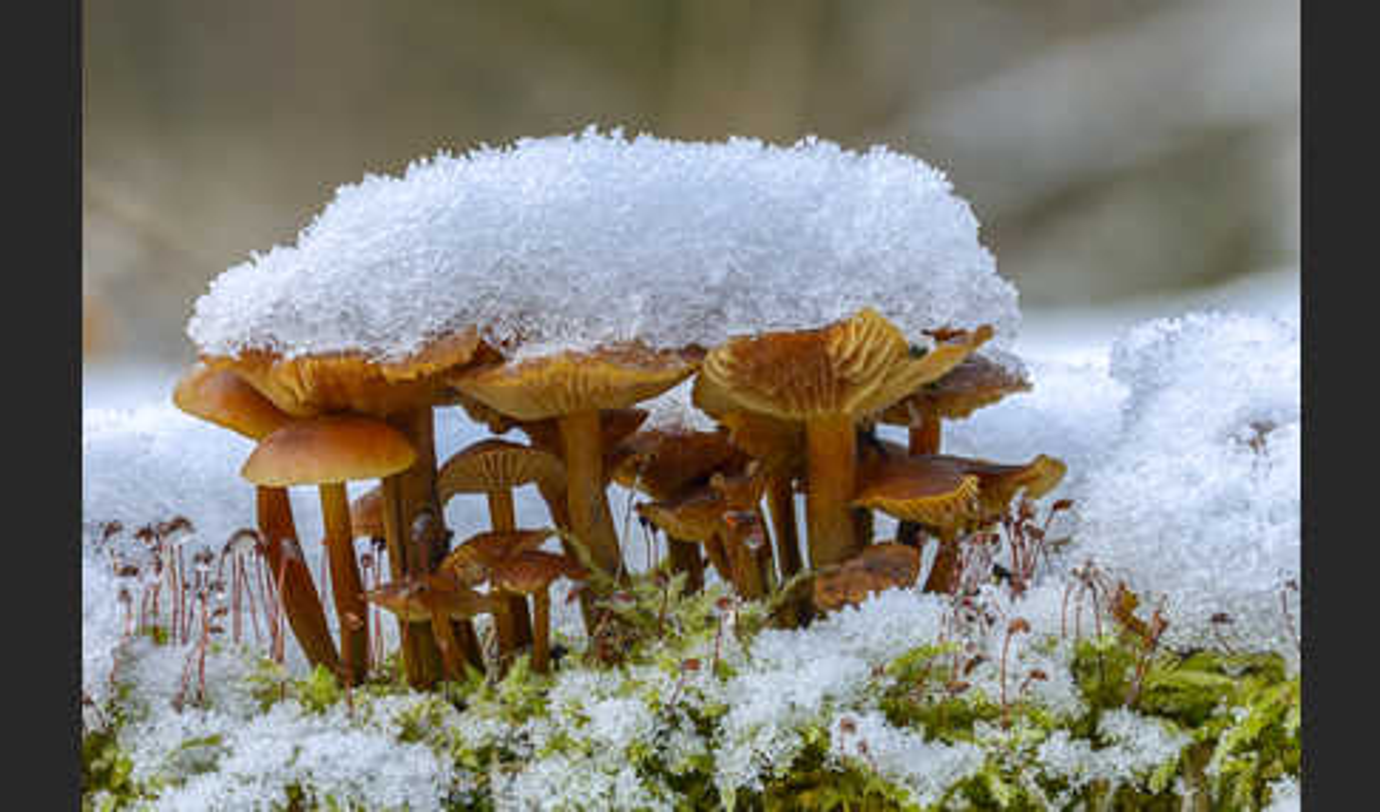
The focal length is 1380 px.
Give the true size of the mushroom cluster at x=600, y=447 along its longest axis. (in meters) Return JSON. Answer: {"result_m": 0.109}
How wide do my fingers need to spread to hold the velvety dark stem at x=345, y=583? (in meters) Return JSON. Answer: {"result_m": 0.005}
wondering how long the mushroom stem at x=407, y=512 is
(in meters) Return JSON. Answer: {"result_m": 0.039}
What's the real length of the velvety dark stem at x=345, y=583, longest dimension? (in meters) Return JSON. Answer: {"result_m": 0.029}
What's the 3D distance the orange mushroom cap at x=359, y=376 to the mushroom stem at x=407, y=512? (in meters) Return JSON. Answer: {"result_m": 0.027}
